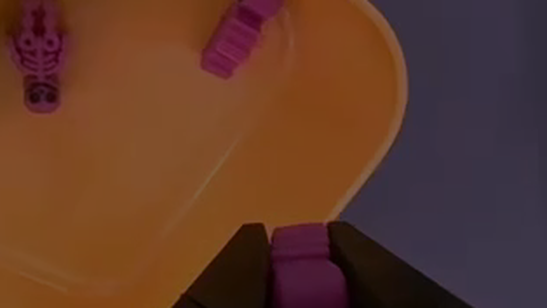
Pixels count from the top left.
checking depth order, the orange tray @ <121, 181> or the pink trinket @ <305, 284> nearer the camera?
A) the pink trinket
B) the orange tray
A)
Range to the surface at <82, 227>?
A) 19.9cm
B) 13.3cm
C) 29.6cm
A)
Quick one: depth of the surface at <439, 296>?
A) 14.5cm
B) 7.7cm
B)
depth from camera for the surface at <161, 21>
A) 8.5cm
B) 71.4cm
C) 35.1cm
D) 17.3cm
D)
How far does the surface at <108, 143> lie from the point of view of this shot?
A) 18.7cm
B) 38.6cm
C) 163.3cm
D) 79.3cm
A)
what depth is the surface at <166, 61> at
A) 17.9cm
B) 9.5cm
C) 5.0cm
A)
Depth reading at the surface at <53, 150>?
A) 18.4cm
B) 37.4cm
A)
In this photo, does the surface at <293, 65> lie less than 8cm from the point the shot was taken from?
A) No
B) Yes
A)
